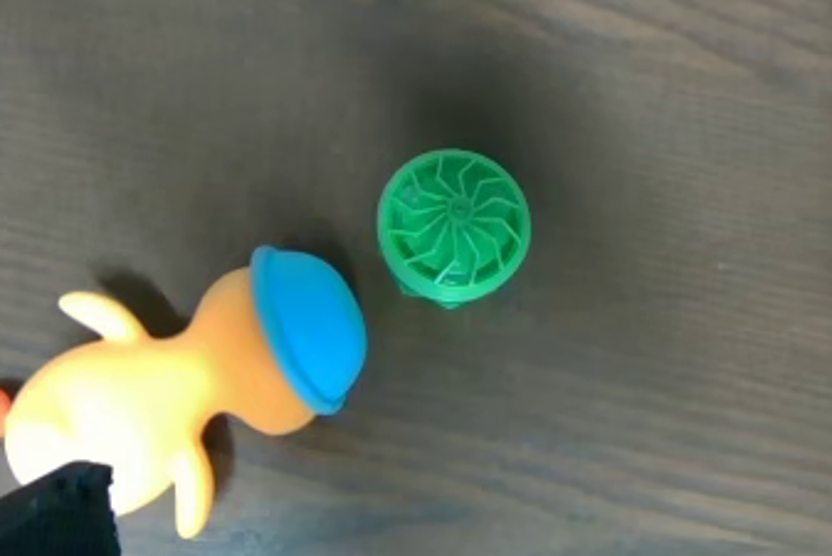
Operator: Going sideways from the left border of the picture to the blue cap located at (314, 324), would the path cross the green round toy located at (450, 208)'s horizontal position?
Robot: No.
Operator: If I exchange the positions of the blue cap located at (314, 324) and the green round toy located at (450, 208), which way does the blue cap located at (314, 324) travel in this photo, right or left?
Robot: Right.
